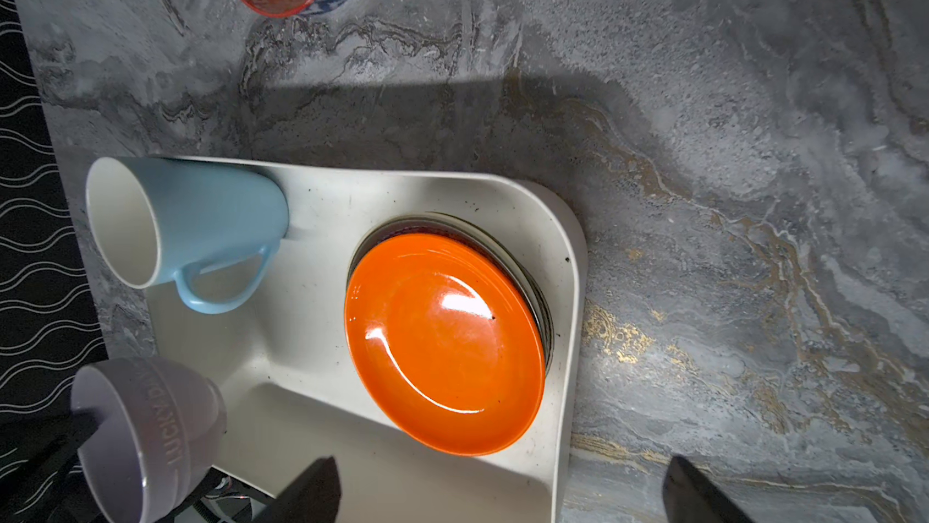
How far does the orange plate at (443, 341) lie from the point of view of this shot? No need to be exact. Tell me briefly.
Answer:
I'd say 0.26m.
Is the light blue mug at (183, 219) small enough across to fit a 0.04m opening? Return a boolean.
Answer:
False
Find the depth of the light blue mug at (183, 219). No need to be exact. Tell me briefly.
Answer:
Estimated at 0.25m.
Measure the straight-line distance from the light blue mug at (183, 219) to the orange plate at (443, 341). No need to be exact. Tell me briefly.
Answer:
0.19m or so.
